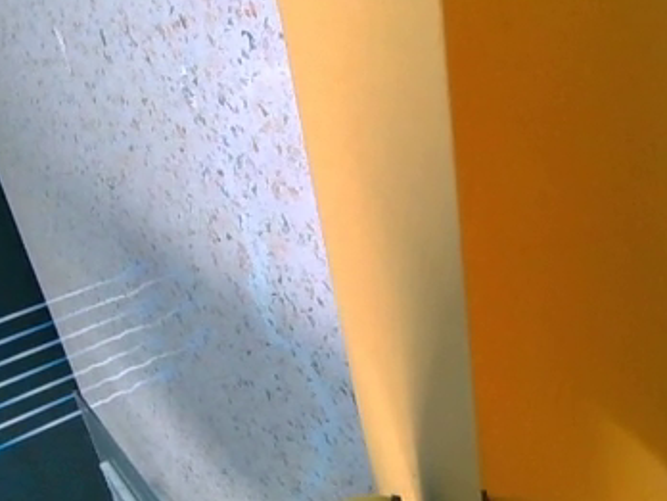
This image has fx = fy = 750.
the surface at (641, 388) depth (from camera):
8.6cm
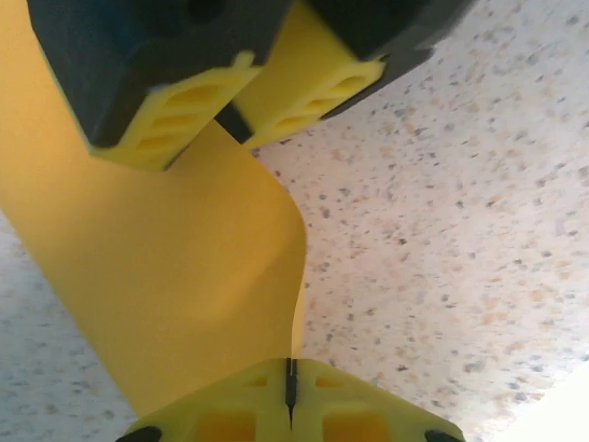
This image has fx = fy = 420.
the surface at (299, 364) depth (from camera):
8.5cm
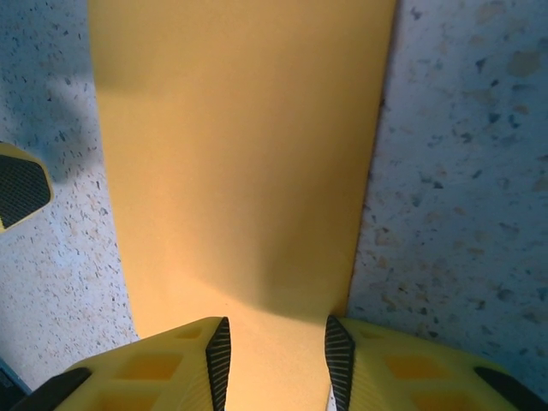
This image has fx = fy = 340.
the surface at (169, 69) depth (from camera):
9.7cm
